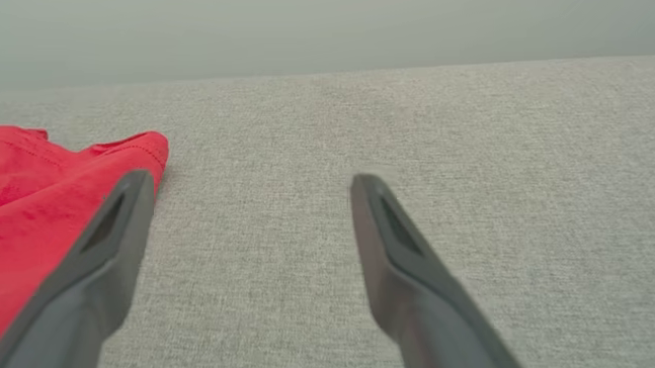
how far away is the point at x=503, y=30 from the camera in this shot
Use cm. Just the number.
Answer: 55.1
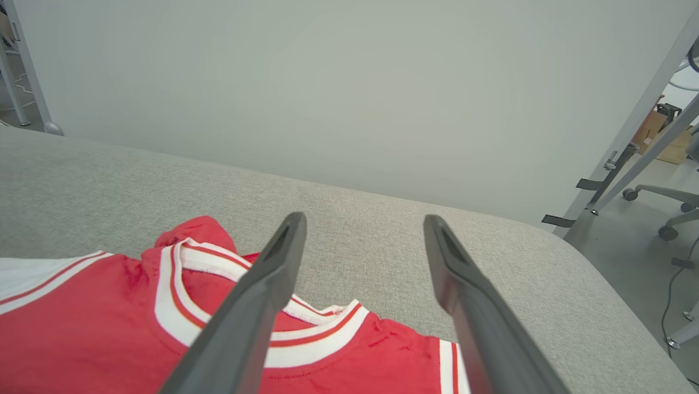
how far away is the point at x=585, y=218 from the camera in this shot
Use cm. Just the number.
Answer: 123.8
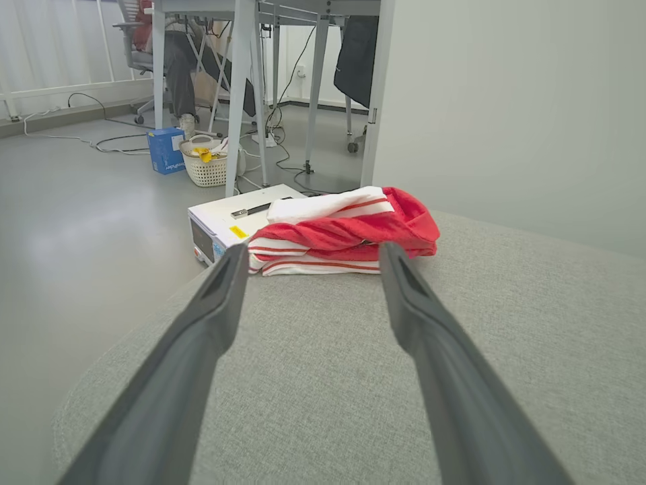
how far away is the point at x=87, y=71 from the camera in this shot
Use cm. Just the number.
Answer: 208.0
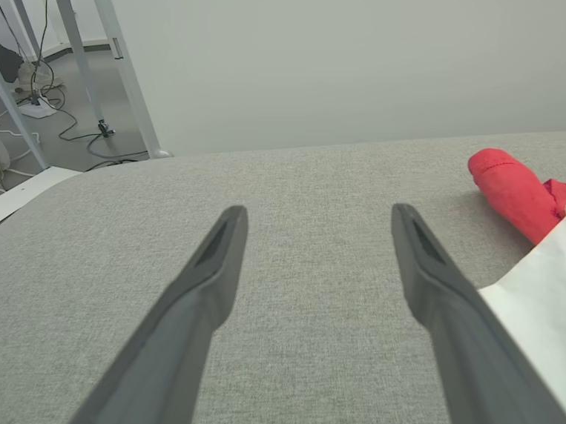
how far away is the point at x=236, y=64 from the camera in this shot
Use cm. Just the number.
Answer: 55.8
